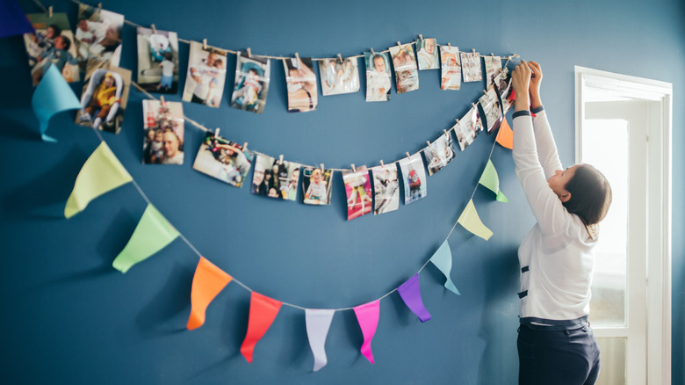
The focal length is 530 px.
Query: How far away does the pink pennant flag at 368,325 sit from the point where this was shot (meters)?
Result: 1.57 metres
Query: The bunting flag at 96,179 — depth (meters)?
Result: 1.25 metres
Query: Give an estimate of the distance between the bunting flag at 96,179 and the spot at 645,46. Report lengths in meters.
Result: 2.24 metres
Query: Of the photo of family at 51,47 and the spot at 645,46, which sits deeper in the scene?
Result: the spot at 645,46
